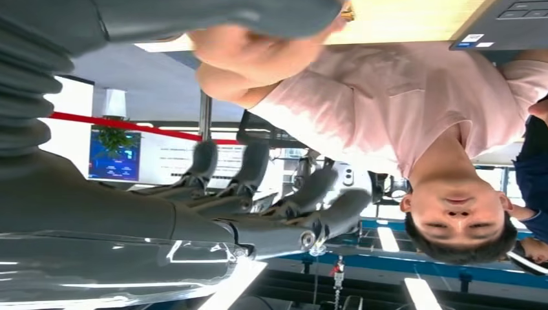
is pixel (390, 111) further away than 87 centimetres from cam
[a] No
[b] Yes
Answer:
[a]
